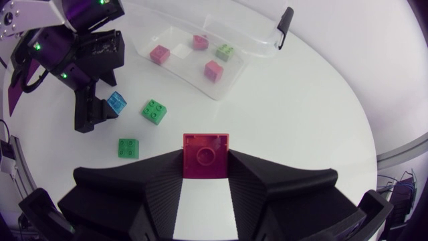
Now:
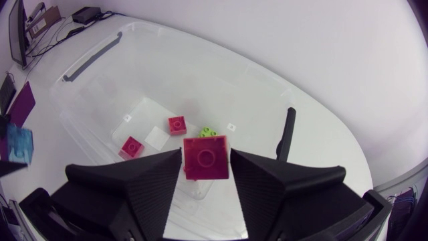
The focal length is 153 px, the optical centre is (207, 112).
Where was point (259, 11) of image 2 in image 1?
out of view
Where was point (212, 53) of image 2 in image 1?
out of view
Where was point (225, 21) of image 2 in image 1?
out of view
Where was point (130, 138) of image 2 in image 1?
[159, 46]
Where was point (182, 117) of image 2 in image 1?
[205, 35]
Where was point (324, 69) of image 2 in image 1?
[325, 26]
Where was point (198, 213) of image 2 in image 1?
[215, 112]
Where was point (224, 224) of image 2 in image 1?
[239, 127]
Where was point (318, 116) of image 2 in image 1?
[321, 65]
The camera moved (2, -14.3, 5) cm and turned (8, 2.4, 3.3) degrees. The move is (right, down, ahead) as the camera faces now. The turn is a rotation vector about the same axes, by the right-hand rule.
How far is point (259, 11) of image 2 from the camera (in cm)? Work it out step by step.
Same point in image 1: out of view, so can't triangulate
Depth: about 34.6 cm
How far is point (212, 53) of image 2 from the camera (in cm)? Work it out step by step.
Same point in image 1: out of view, so can't triangulate
Depth: about 19.1 cm
